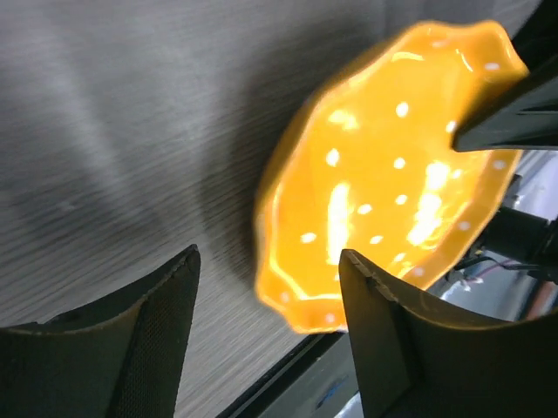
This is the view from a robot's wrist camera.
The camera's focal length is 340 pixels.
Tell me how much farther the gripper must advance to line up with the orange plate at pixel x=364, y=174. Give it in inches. 2.0 in more.
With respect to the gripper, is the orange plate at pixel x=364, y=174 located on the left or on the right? Hmm, right.
